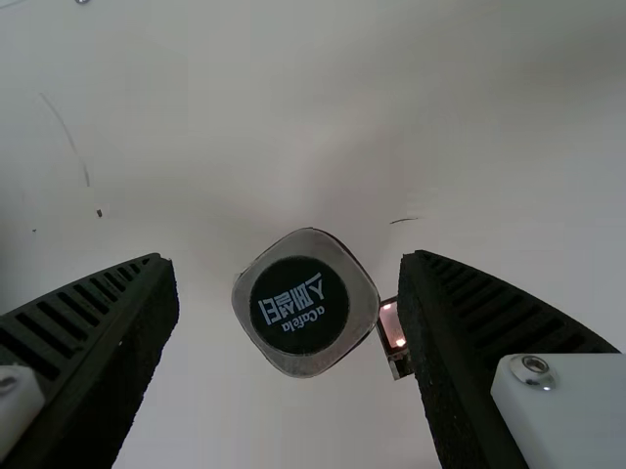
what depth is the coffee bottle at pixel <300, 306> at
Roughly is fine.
0.14 m
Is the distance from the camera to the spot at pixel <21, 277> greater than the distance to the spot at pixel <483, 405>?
yes
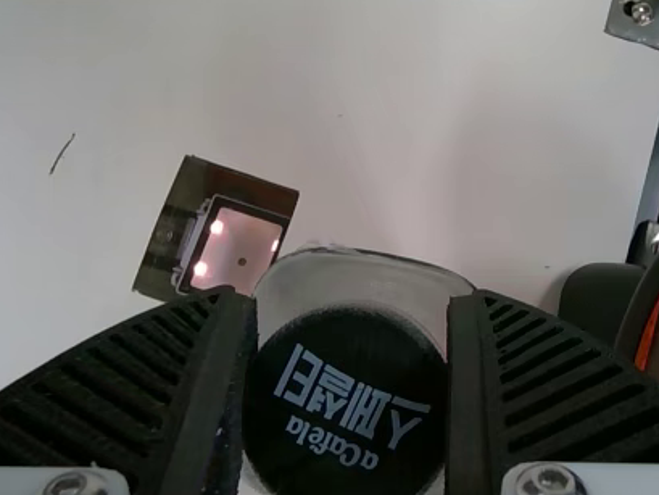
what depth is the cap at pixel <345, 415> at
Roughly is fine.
0.11 m
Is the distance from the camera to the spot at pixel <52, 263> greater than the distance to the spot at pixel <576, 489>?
yes
